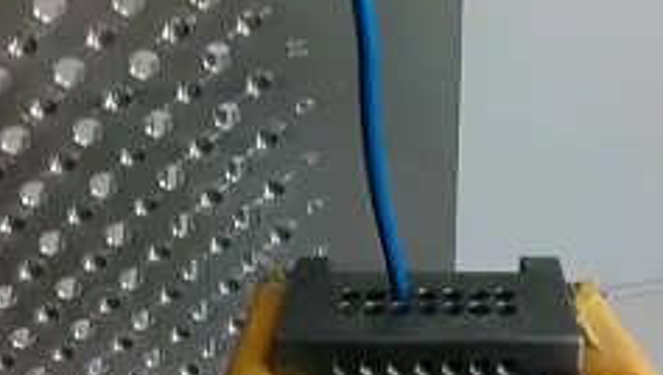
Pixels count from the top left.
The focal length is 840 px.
the spot at pixel (476, 90) compared to the spot at pixel (387, 132), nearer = spot at pixel (387, 132)
the spot at pixel (18, 144) compared to the spot at pixel (622, 197), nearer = spot at pixel (18, 144)
depth of the spot at pixel (43, 278) (metres) = 0.29
true distance the spot at pixel (71, 146) to the spot at pixel (387, 132) (metres) = 0.09
straight-line distance the spot at pixel (18, 144) to the spot at pixel (622, 197) (metres) = 1.06
camera-to-spot at pixel (107, 174) distance (metres) = 0.26
camera range to the spot at pixel (71, 146) (metres) = 0.26
